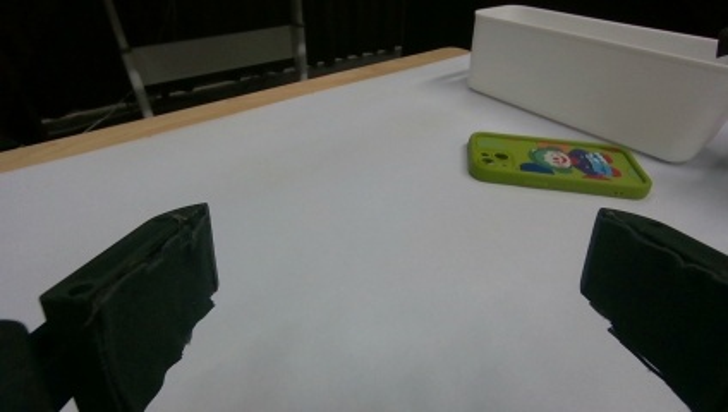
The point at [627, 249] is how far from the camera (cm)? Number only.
7.5
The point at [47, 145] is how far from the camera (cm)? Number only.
40.1
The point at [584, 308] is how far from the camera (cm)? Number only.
22.4
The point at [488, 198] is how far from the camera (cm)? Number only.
31.0
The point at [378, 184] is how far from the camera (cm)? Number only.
32.2
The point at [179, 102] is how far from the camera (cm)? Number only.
193.6
